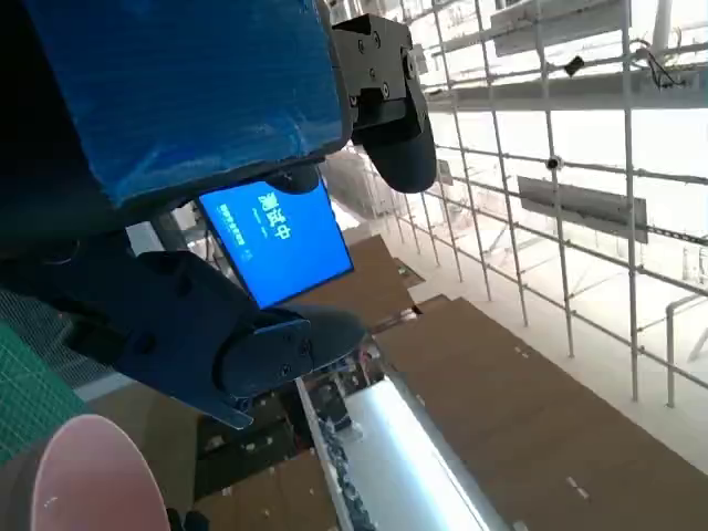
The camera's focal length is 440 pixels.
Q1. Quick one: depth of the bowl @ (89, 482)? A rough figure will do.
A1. 36 centimetres.

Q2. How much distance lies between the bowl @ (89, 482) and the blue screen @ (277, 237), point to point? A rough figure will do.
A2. 102 centimetres.

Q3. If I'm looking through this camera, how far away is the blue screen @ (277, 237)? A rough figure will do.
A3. 135 centimetres.

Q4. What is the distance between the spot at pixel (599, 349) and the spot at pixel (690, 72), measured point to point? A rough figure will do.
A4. 205 centimetres.

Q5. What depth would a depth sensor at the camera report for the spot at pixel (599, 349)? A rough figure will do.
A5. 337 centimetres.

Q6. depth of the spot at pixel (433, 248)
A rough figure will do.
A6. 531 centimetres.

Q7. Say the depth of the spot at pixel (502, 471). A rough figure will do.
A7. 227 centimetres.

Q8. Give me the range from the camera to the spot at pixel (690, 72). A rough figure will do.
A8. 211 centimetres.

